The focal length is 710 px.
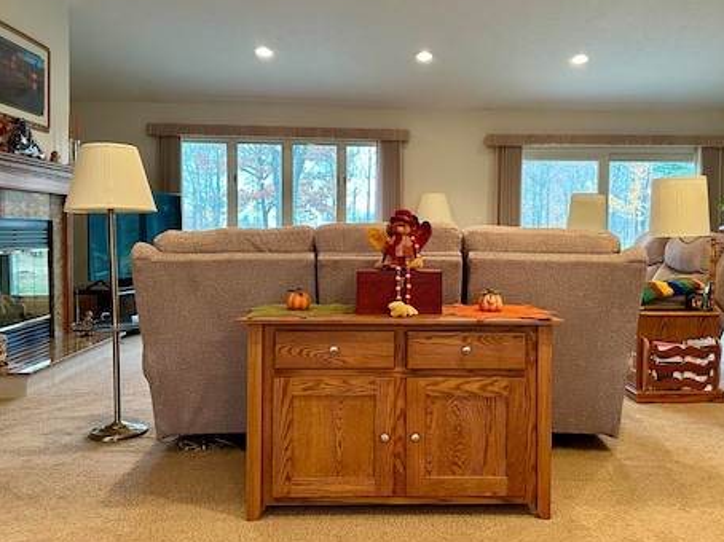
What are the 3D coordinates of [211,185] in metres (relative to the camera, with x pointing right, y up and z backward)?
(-1.72, 0.98, -8.23)

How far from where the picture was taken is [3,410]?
13.0 feet

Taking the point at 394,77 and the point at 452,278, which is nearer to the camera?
the point at 452,278

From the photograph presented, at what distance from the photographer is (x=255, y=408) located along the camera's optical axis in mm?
2410

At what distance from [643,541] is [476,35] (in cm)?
520

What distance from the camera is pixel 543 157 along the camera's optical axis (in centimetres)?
822

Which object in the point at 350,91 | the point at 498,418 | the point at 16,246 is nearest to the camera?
the point at 498,418

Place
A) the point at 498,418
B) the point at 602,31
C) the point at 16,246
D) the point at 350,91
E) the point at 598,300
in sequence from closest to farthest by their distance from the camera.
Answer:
the point at 498,418
the point at 598,300
the point at 16,246
the point at 602,31
the point at 350,91

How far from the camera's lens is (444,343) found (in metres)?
2.40

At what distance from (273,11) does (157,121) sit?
2554mm

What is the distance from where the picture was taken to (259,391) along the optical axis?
240 centimetres

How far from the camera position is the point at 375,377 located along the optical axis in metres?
2.41

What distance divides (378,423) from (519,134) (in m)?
6.25

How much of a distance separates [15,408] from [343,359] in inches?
96.6

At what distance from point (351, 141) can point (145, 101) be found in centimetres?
233

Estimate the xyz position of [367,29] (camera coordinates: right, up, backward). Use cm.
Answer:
(5, 219, -637)

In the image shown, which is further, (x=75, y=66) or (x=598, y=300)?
(x=75, y=66)

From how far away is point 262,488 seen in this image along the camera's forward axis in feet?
8.01

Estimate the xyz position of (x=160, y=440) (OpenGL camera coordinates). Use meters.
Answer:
(-0.93, -0.79, -3.36)

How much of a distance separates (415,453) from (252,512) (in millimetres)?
581

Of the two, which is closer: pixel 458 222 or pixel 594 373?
pixel 594 373

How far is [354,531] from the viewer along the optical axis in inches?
91.5

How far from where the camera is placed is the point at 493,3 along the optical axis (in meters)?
5.89
